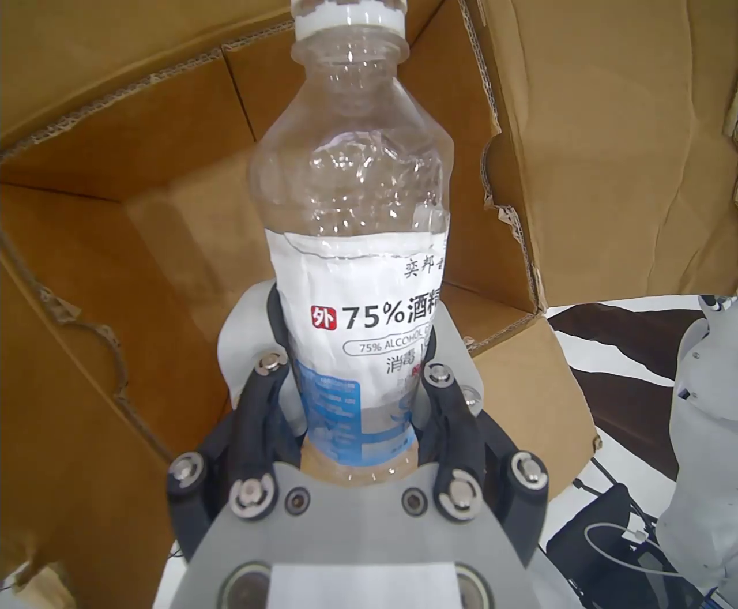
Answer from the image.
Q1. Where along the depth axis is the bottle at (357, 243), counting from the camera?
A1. Roughly 0.073 meters.

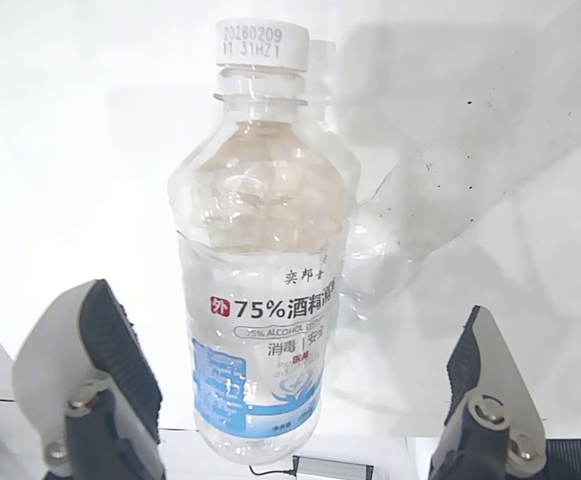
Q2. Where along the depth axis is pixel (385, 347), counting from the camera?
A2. Roughly 0.189 meters.

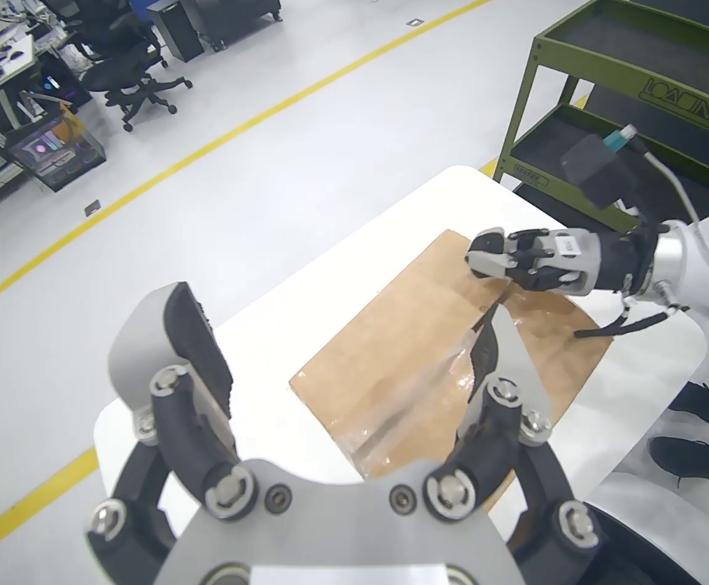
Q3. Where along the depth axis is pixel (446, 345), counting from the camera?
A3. Roughly 0.348 meters.

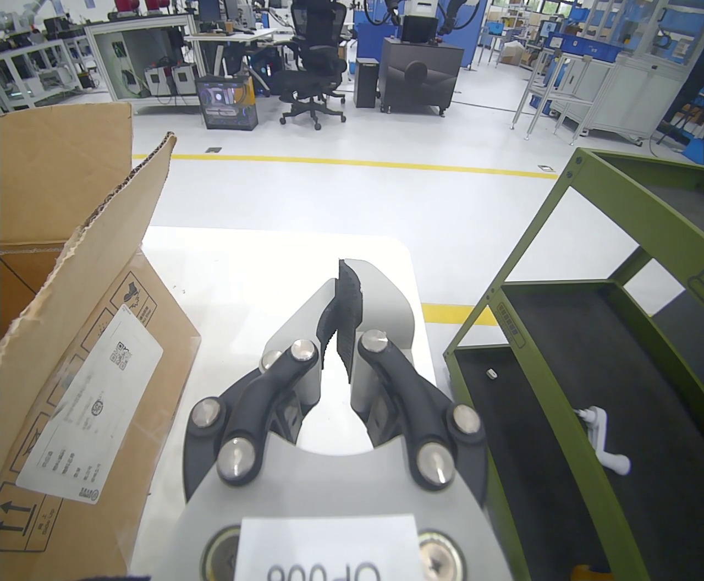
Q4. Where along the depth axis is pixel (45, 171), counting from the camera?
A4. Roughly 0.211 meters.

